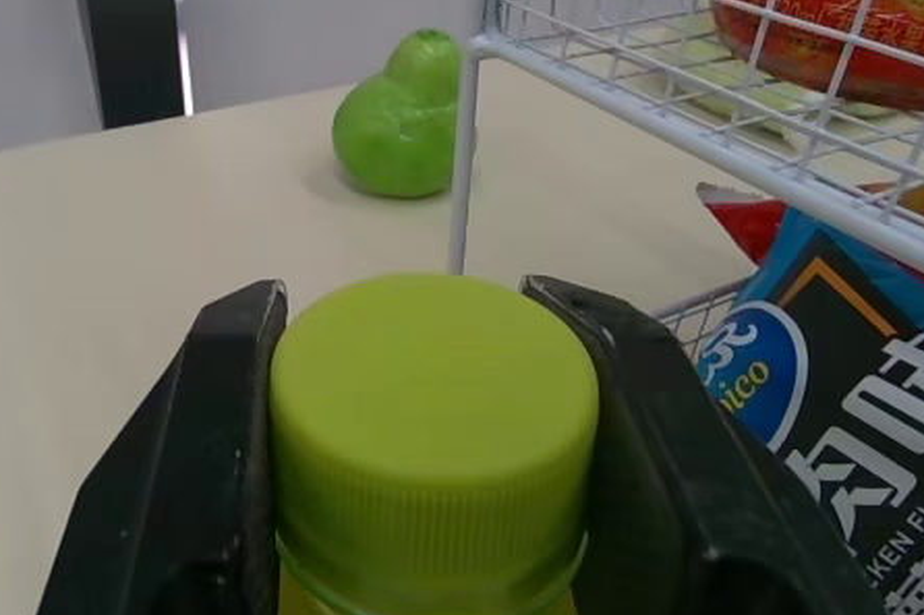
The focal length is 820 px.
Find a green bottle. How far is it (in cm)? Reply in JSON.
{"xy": [431, 402], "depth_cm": 7.1}
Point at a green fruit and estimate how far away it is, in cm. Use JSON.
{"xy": [396, 121], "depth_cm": 41.2}
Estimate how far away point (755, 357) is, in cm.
18.1
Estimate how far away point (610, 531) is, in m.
0.071
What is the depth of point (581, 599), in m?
0.078
